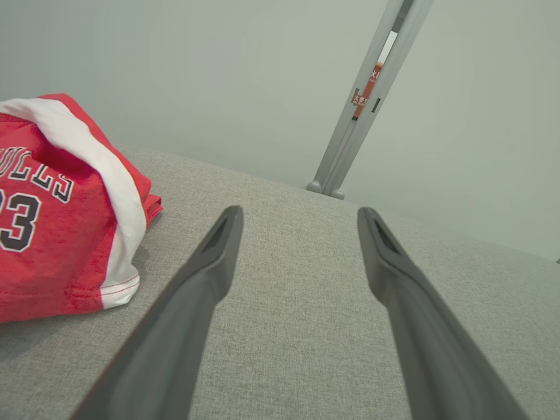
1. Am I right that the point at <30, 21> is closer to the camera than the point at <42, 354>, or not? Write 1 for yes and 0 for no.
0
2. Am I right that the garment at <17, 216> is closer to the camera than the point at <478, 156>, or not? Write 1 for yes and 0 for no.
1
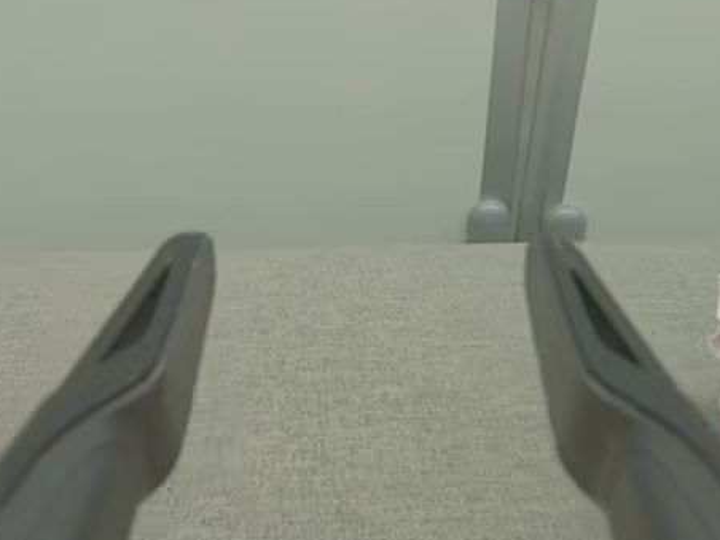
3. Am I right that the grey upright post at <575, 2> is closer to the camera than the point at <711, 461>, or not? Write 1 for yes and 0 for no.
0
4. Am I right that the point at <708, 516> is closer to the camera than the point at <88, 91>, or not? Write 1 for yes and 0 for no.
1
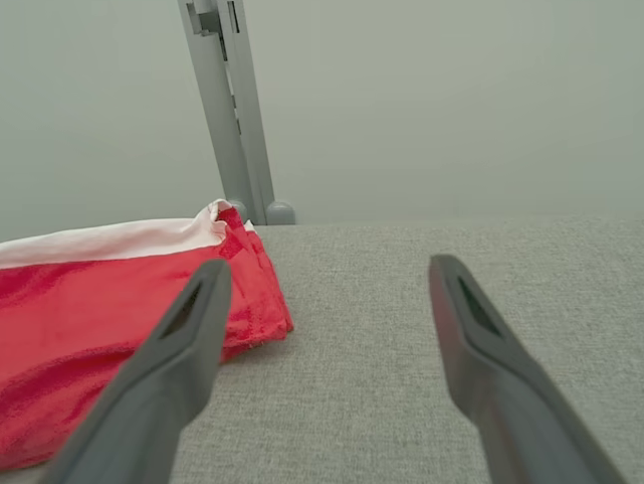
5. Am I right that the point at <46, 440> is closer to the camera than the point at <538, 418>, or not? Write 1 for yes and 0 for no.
0
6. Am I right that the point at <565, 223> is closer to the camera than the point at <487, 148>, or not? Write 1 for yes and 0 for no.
1
